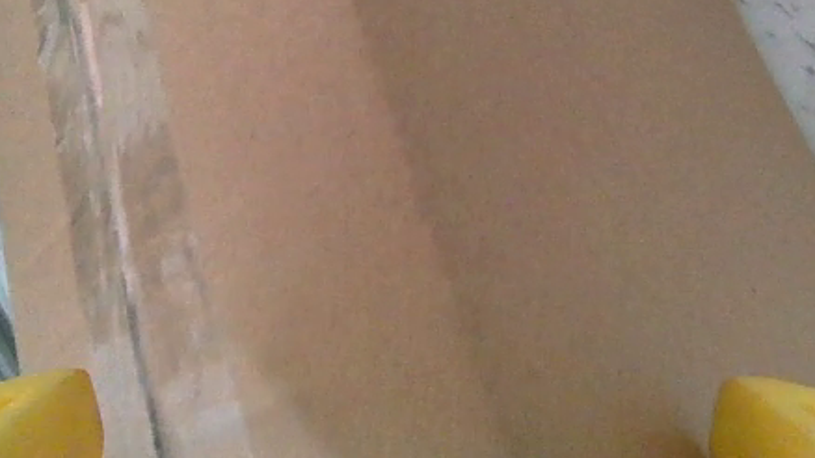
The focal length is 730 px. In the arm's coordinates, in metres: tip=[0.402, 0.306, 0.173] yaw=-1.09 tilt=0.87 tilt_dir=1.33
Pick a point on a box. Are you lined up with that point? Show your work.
Box: pixel (412, 188)
Spot straight below the gripper: (406, 411)
Offset right in the picture ≈ 0.005 m
Offset up in the picture ≈ 0.028 m
Picture right, in the arm's axes = (cos(yaw), sin(yaw)) = (cos(-1.09), sin(-1.09)) = (0.462, -0.887)
Picture up, in the arm's axes = (-sin(yaw), cos(yaw)) = (0.887, 0.462)
Move = offset right * picture right + offset up * picture up = 0.005 * (0.462, -0.887) + 0.028 * (0.887, 0.462) = (0.027, 0.009) m
Target = tip + move = (0.402, 0.306) + (0.027, 0.009) = (0.429, 0.315) m
Distance to move = sqrt(0.027^2 + 0.009^2) = 0.028 m
Lined up (within 0.02 m)? 0.028 >= 0.02, so no
